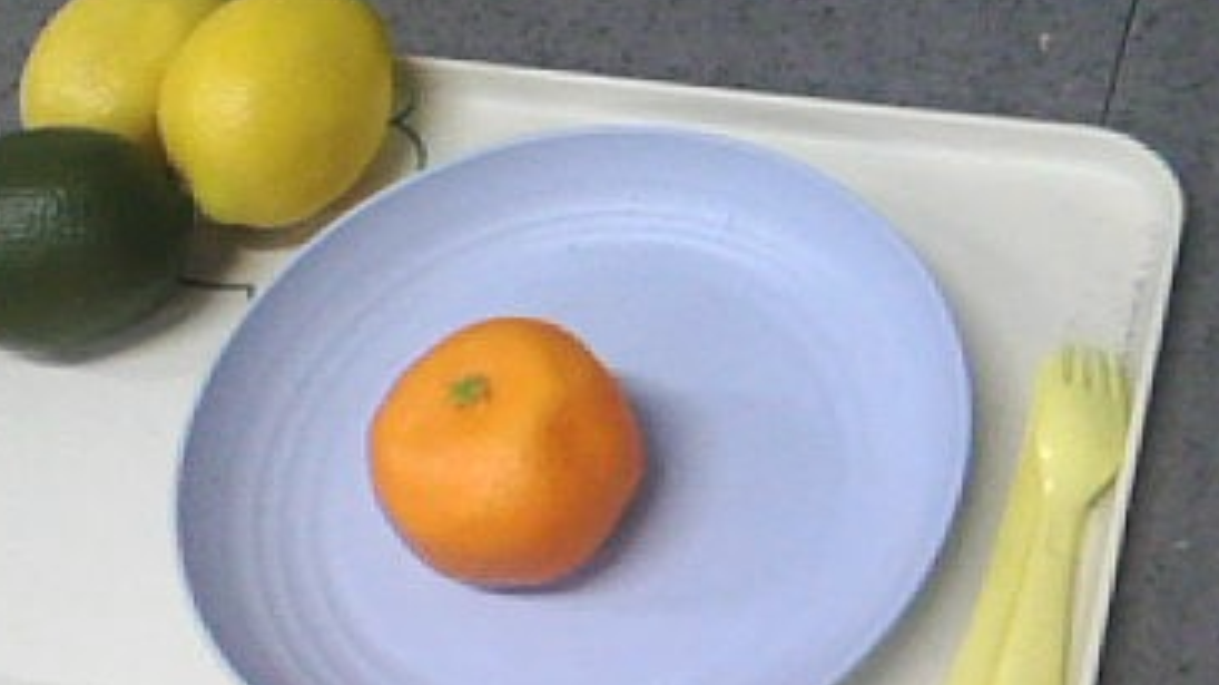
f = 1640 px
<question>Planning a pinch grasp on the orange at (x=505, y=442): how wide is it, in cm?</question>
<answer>7.0</answer>
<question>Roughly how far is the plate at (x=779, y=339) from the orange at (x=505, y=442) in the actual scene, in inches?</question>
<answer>4.7</answer>
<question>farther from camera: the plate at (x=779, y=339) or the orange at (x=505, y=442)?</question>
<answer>plate</answer>
